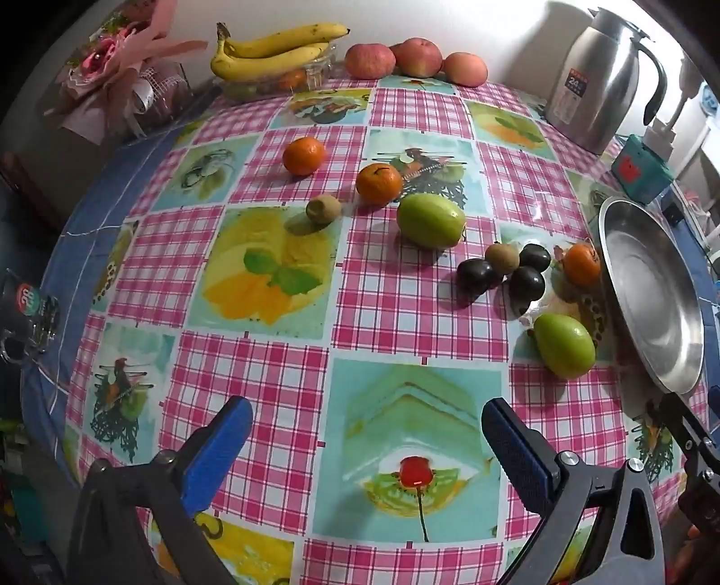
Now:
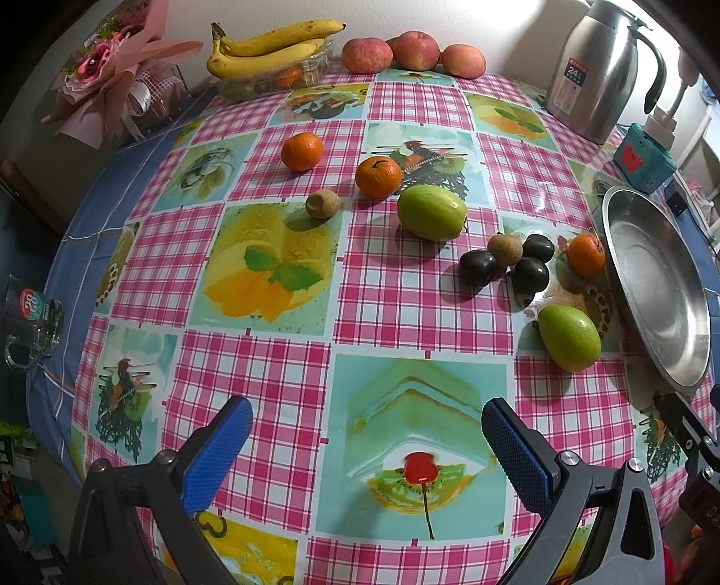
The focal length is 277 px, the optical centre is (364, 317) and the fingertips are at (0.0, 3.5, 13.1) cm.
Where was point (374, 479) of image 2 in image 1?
[370, 483]
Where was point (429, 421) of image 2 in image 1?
[425, 426]
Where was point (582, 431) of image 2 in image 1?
[575, 437]
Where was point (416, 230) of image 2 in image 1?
[415, 237]
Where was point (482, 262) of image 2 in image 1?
[479, 271]
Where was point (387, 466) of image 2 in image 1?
[383, 470]
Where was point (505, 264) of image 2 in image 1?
[502, 273]
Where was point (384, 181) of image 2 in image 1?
[385, 188]
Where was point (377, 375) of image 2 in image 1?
[374, 380]
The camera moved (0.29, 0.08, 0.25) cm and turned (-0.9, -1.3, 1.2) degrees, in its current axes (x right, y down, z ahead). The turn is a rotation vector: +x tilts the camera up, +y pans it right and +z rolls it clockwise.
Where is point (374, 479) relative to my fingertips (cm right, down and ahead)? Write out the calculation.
In image 1: (370, 483)
Lens distortion: too large to triangulate
Depth ≈ 14.3 cm
Right of the camera ≈ 0.6 cm
Down from the camera ≈ 9.6 cm
From the fingertips = (right, down, depth) - fingertips = (0.6, 9.6, 14.3) - (0.0, 3.5, 13.1) = (0.6, 6.1, 1.2) cm
Between the fingers? no
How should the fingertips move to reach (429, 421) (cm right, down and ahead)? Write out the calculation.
In image 1: (425, 426)
Lens distortion: small
Without the rotation = (425, 426) rotated by (0.9, 1.3, -1.2) degrees = (433, 420)
Parallax in x = 433 - 429 = 4 px, too small to triangulate
Depth ≈ 15.7 cm
Right of the camera ≈ 4.0 cm
Down from the camera ≈ 6.4 cm
From the fingertips = (right, down, depth) - fingertips = (4.0, 6.4, 15.7) - (0.0, 3.5, 13.1) = (4.0, 2.9, 2.6) cm
Between the fingers? no
